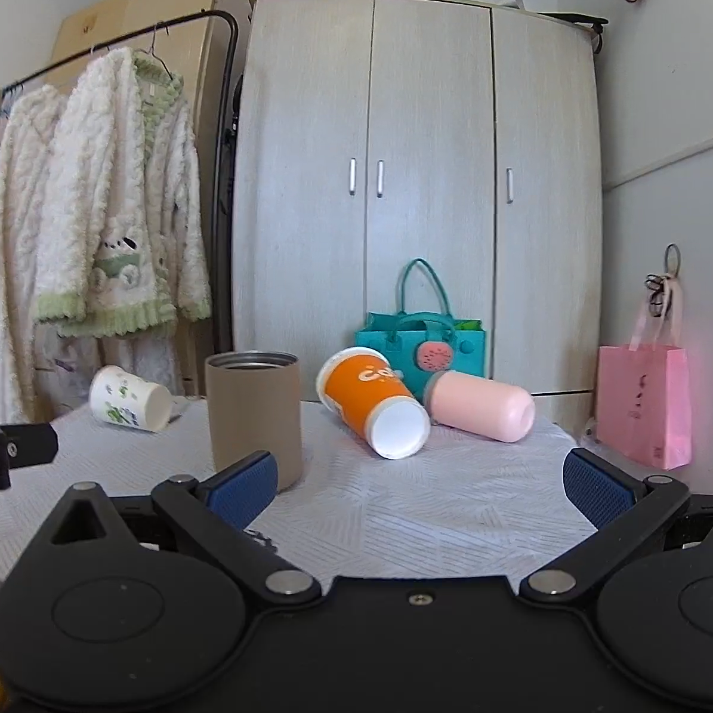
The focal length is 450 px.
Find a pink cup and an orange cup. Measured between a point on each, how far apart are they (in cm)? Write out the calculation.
Pink cup: pixel (474, 404), depth ≈ 46.0 cm
Orange cup: pixel (358, 385), depth ≈ 43.8 cm
Difference in the image plane ≈ 11.9 cm
Depth difference = 46.0 - 43.8 = 2.2 cm
Straight-line distance = √(difference in the image plane² + depth difference²) = √(11.9² + 2.2²) = 12.1 cm
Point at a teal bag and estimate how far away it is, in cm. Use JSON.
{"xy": [421, 345], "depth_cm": 97.4}
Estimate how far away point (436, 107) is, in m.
1.092
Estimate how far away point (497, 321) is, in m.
1.223
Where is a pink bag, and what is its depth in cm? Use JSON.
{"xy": [644, 404], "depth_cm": 92.1}
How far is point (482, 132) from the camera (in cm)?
112.4
